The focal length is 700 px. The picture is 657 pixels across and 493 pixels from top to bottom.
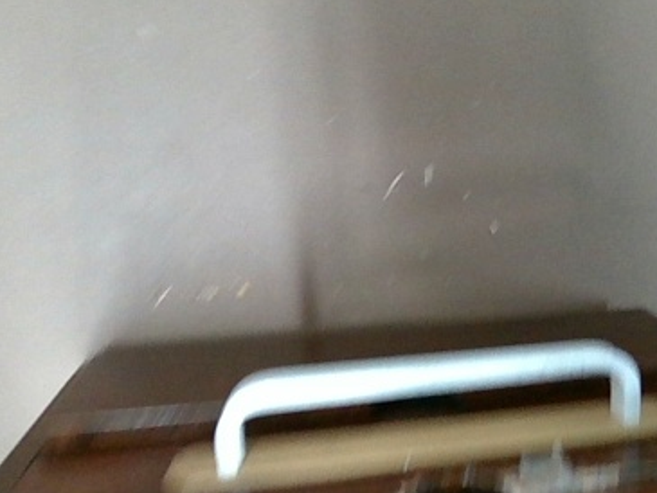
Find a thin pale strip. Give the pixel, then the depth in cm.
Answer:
(425, 445), 25.2 cm

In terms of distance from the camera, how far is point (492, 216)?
408mm

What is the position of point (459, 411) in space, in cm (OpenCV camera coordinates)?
(5.3, 6.7, 27.5)

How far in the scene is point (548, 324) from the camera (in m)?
0.400

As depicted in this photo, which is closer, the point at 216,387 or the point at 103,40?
the point at 216,387

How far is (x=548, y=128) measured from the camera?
0.402 meters

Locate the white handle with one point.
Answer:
(425, 391)

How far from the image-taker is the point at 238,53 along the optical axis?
0.384m

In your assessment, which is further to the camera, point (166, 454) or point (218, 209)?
point (218, 209)

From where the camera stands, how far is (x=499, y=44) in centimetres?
39.3

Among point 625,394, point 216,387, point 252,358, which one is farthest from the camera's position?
point 252,358

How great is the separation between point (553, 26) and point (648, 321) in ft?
0.583

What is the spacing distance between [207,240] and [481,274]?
160 mm

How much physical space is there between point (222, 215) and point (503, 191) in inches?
6.36

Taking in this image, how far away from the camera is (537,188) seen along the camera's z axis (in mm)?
408

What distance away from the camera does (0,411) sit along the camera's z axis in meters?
0.408

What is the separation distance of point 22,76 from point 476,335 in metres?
0.275

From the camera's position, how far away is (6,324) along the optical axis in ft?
1.313

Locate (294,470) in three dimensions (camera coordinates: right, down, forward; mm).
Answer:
(-12, 81, 247)
